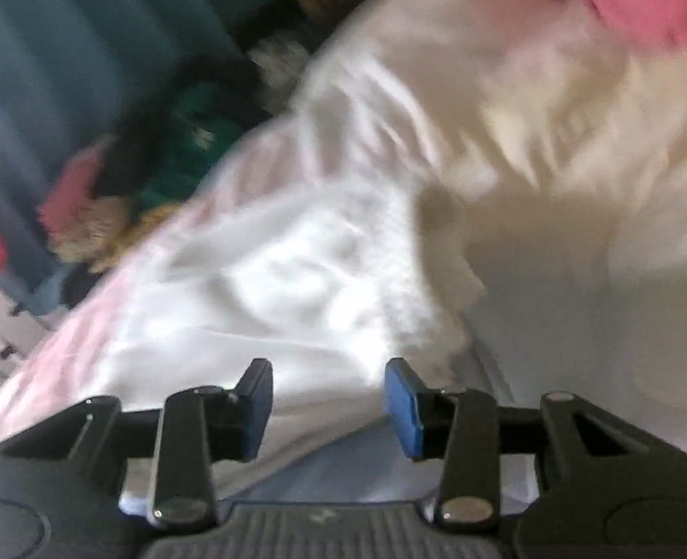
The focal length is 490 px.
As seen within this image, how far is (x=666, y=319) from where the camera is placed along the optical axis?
0.271 m

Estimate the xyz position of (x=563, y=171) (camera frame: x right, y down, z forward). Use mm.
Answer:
(188, -90, 383)

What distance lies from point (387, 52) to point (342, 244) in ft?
1.259

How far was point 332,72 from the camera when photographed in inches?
25.15

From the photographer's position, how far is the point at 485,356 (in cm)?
32.6

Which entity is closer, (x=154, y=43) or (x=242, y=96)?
(x=242, y=96)

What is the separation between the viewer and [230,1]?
1470mm

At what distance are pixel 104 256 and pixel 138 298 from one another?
0.831 m

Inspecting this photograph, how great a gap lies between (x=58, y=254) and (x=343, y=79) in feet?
3.744

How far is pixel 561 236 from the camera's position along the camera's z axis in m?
0.353

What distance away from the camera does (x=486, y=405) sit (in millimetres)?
91

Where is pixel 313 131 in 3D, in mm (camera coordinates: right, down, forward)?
(-36, -178, 575)

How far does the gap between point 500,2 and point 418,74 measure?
17.3 cm

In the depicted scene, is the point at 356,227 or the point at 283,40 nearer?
the point at 356,227

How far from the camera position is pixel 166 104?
1.266 meters

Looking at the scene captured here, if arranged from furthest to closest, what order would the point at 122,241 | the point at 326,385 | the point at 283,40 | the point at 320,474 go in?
the point at 283,40, the point at 122,241, the point at 320,474, the point at 326,385

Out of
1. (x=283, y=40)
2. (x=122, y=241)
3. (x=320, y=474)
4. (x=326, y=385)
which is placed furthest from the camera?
(x=283, y=40)

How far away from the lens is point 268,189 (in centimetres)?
55.8

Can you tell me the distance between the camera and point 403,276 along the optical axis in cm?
24.4

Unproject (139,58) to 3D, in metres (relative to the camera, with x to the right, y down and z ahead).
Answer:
(-0.670, -0.722, 1.405)

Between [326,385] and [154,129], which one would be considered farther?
[154,129]

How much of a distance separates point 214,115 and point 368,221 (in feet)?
3.356

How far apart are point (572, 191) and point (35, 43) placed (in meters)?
1.585
